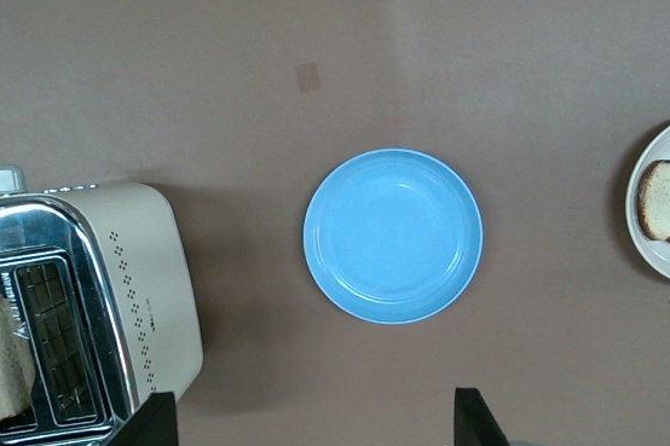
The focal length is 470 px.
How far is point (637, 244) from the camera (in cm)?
51.2
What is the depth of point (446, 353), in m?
0.563
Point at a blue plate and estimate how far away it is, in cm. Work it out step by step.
Position in the image: (394, 220)
Edge pixels: (304, 236), (481, 236)
Size in the image = 481 − 304 = 177 px
True size ≈ 19.8 cm
Depth = focal length × true size ÷ size in the image = 470 × 19.8 ÷ 177 = 52.6 cm
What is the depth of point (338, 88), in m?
0.521
